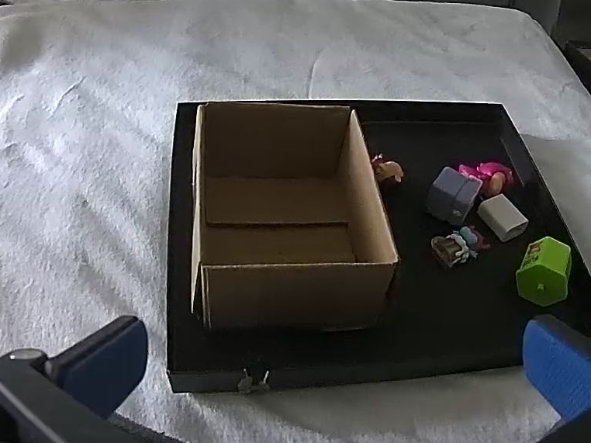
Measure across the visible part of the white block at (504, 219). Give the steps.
True size: about 5.3 cm
Opposite edges: (485, 199), (518, 235)
Apparent size = sqrt((518 - 485)^2 + (235 - 199)^2) = 49 px
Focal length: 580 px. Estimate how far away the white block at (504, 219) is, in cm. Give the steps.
Distance from the camera = focal length * true size / apparent size = 580 * 5.3 / 49 = 62.7 cm
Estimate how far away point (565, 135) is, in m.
0.740
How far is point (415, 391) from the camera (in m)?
0.457
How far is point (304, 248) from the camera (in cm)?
53.6
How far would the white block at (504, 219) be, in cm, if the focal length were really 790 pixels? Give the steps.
Distance from the camera = focal length * true size / apparent size = 790 * 5.3 / 49 = 85.4 cm
